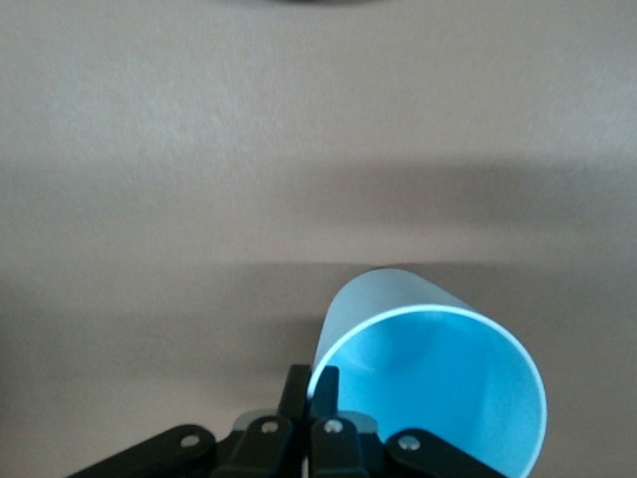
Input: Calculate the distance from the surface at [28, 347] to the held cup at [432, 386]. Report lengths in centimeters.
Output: 20.7 cm
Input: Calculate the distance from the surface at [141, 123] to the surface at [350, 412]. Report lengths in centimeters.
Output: 16.3 cm
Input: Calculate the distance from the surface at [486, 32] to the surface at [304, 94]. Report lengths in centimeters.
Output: 8.7 cm
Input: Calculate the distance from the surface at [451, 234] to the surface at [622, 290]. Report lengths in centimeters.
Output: 9.0 cm
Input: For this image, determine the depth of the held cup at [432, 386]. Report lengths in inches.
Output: 7.9 in
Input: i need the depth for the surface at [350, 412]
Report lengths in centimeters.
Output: 13.9 cm
